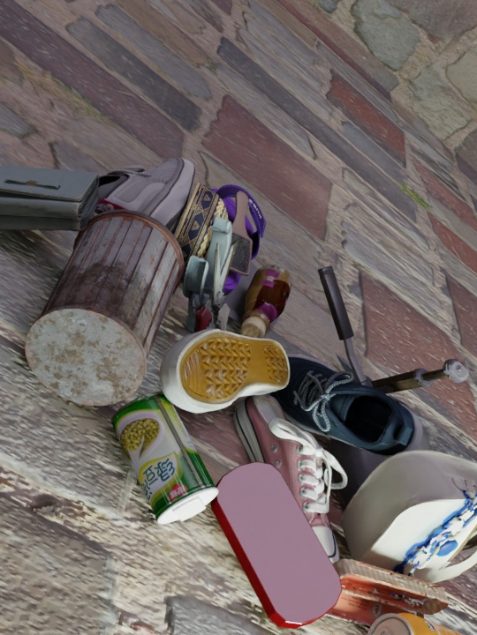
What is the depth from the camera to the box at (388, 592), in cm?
91.2
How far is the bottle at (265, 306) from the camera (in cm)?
114.4
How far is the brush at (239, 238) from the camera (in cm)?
114.9
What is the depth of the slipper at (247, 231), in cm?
120.2
